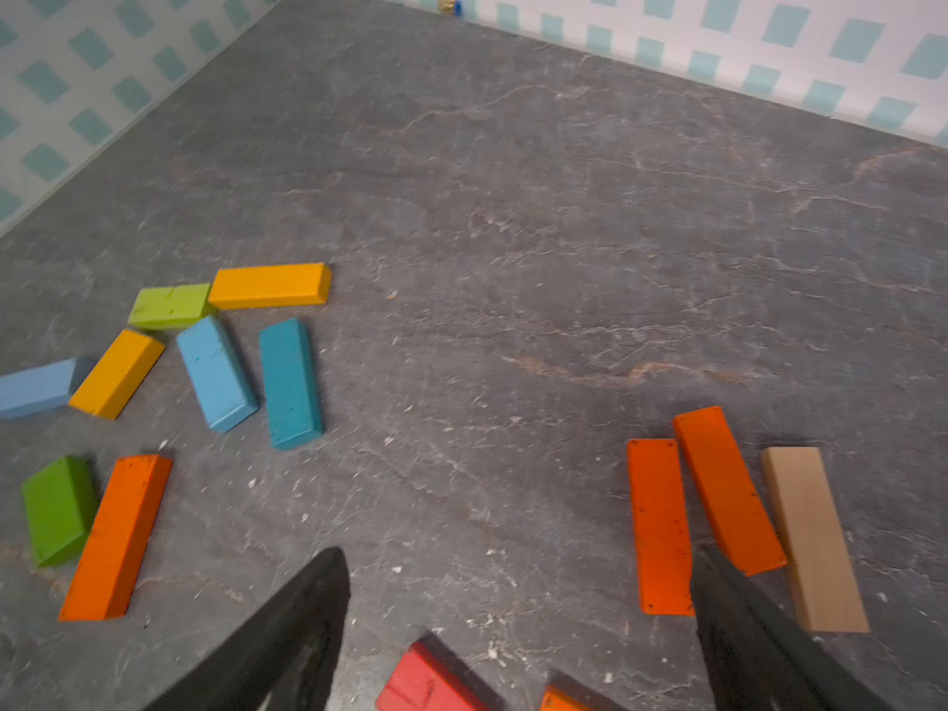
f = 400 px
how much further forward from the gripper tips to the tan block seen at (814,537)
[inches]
3.9
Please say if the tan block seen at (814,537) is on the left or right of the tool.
right
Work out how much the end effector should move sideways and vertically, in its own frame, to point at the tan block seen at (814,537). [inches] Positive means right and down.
6.6, 4.1
